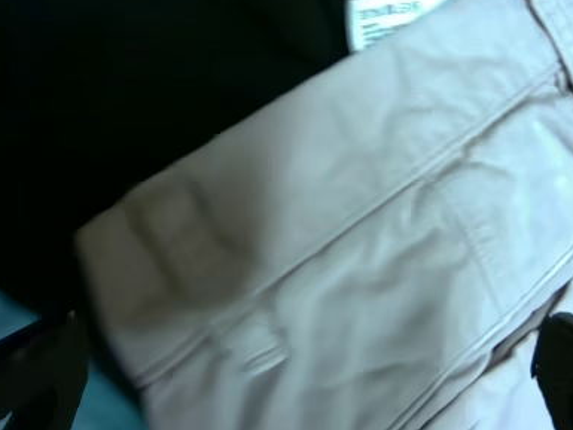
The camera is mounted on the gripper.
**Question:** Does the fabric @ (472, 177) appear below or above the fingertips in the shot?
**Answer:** Above

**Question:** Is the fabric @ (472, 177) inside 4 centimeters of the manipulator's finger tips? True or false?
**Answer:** False

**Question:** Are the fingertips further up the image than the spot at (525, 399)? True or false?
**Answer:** True

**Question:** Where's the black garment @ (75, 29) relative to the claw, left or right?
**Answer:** left

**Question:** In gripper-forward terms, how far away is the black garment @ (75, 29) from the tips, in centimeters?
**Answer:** 3.7

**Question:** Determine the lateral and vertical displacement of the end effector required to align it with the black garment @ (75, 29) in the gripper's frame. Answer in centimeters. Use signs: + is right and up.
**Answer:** -5.3, 5.4

